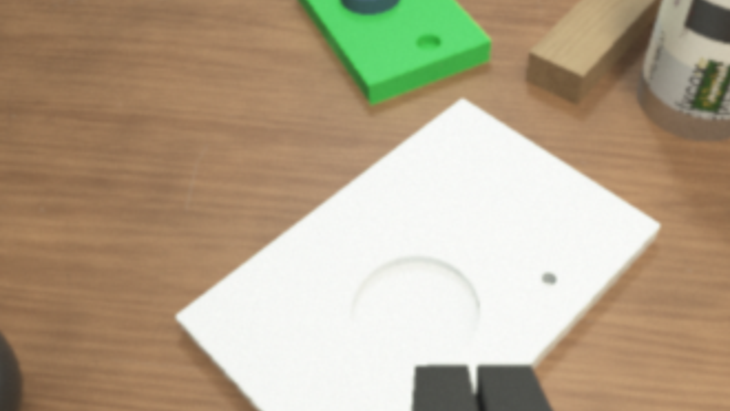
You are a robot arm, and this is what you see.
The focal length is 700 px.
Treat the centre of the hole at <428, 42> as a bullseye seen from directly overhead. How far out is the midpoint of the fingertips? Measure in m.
0.239 meters
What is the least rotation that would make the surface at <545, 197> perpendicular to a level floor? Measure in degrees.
90 deg
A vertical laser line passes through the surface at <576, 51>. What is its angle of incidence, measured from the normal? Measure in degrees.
0 deg
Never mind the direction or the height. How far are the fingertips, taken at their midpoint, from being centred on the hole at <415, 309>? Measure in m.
0.089 meters
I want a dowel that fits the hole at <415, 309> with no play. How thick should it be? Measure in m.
0.049 meters
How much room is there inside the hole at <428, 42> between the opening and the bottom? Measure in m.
0.006 meters
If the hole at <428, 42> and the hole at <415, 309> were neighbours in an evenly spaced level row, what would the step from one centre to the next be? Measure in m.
0.151 meters
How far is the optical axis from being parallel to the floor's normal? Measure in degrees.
38 deg
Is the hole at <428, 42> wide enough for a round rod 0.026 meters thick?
No
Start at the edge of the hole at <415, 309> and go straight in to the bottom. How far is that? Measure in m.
0.006 meters
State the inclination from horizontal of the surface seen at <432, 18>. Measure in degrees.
0 deg
